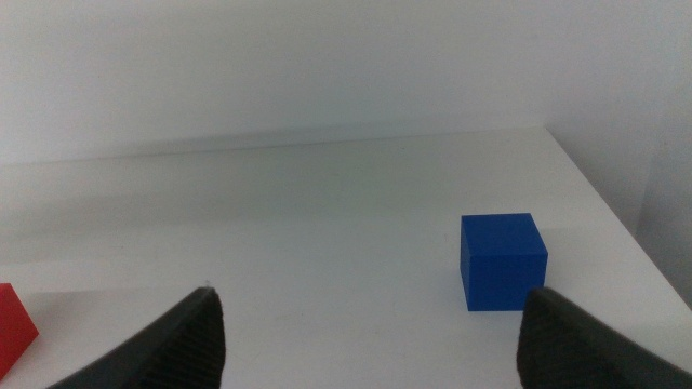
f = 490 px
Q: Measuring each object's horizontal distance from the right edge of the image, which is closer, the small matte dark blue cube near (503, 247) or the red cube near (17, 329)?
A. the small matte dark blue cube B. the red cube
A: A
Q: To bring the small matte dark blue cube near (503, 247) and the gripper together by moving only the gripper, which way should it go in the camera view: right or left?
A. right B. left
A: A
